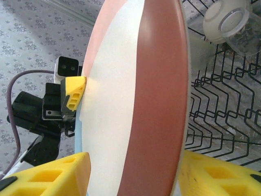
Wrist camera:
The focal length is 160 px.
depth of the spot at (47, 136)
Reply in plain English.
The spot at (47, 136) sits about 343 millimetres away.
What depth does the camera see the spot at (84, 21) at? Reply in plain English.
The depth is 813 millimetres.
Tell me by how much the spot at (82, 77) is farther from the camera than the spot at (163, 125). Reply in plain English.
About 188 millimetres.
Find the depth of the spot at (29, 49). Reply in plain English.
705 millimetres from the camera.
